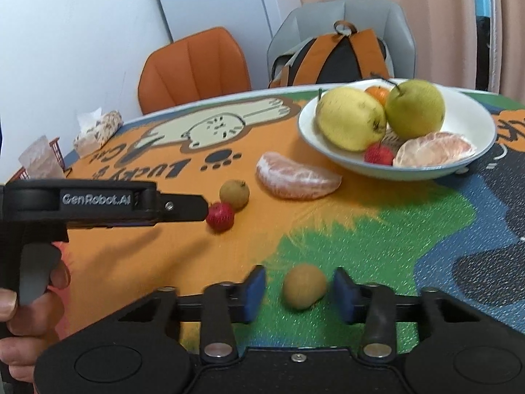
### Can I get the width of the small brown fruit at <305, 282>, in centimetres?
The breadth of the small brown fruit at <305, 282> is about 3 cm.

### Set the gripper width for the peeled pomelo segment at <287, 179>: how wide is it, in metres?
The real width of the peeled pomelo segment at <287, 179> is roughly 0.03 m.

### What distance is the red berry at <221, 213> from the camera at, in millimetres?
The camera sees the red berry at <221, 213> at a depth of 219 mm.

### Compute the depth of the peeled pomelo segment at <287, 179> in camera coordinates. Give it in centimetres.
The peeled pomelo segment at <287, 179> appears at a camera distance of 23 cm.

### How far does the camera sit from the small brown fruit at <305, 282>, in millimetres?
Relative to the camera, the small brown fruit at <305, 282> sits at a depth of 149 mm.

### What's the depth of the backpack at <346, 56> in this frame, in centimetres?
Relative to the camera, the backpack at <346, 56> sits at a depth of 63 cm.

